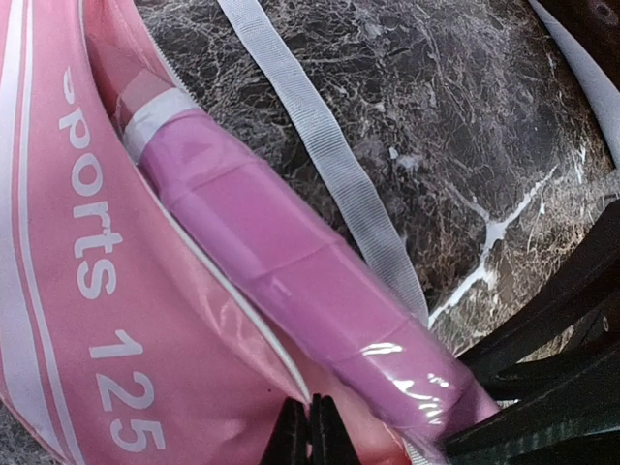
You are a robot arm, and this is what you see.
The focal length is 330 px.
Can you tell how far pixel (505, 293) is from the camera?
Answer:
The camera is 16.5 centimetres from pixel (505, 293).
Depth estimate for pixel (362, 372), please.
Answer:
7.3 centimetres.
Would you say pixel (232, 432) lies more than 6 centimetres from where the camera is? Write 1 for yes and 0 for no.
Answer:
1
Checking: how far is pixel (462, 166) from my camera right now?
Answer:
16.5 centimetres from the camera.
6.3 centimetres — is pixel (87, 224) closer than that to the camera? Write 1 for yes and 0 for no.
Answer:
0
